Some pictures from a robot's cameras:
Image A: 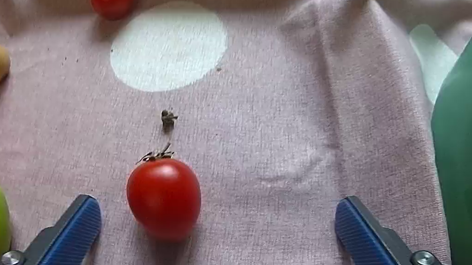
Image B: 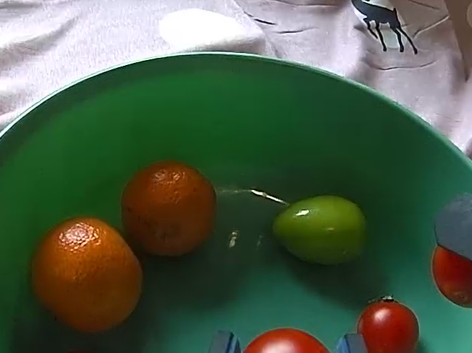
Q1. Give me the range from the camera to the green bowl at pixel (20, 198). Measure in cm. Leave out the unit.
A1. 13.5

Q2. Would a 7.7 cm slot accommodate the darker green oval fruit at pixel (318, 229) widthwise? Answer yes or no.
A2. yes

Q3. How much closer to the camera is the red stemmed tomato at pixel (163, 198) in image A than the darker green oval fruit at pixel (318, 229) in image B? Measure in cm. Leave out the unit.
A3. 10.7

